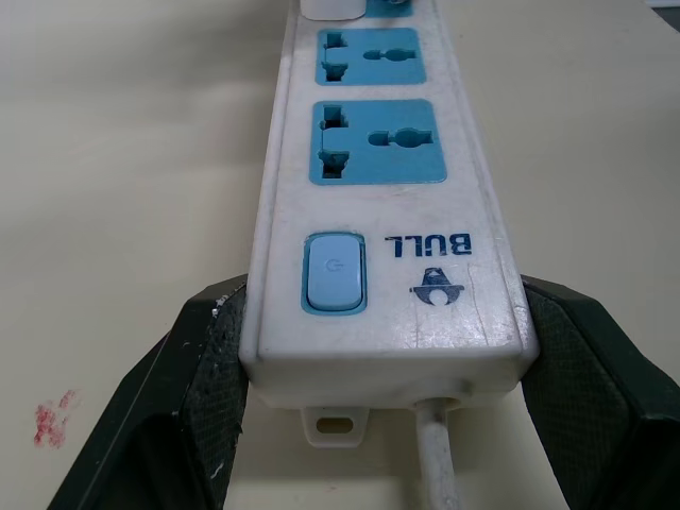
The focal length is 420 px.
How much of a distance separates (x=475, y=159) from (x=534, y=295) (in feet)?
0.128

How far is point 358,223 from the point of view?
0.093 metres

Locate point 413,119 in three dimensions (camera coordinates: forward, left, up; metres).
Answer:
(0.112, -0.020, 0.037)

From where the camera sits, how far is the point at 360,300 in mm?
81

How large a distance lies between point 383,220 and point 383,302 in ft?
0.067

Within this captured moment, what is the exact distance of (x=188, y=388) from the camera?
0.060 meters

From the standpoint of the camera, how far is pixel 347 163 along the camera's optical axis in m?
0.104

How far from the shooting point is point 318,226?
0.092 metres

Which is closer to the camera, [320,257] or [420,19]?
[320,257]

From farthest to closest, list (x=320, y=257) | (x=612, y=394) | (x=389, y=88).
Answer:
(x=389, y=88) > (x=320, y=257) > (x=612, y=394)

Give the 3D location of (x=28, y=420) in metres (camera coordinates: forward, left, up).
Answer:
(0.102, 0.077, -0.040)

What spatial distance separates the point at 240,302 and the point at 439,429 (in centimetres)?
4.8

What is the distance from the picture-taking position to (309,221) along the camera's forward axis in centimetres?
9.3

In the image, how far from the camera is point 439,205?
9.4 centimetres

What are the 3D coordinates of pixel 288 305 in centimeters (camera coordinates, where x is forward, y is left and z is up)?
(8.1, 1.0, -0.9)

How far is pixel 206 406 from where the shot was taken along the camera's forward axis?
6.5 centimetres

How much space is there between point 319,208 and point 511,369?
0.052 m

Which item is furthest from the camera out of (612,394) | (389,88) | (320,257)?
(389,88)

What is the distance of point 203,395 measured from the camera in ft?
0.210

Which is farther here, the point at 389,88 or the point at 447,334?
the point at 389,88

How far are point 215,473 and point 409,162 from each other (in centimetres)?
7.8
